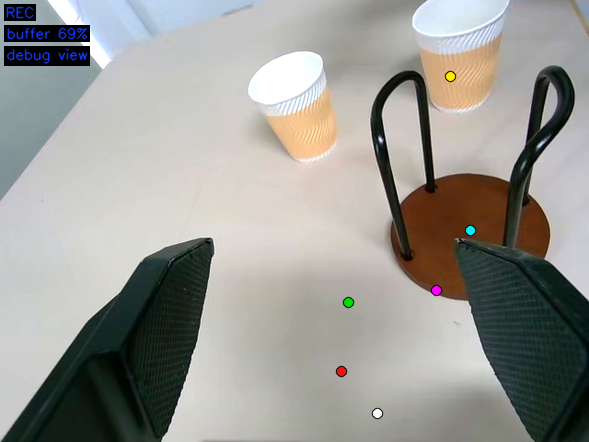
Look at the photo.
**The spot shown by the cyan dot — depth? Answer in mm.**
About 261 millimetres.

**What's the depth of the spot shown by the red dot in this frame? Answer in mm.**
About 245 millimetres.

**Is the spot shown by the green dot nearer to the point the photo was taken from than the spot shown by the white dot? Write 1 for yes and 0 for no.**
0

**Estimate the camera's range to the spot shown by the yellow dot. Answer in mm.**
About 310 millimetres.

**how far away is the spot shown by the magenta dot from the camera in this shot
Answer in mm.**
About 248 millimetres.

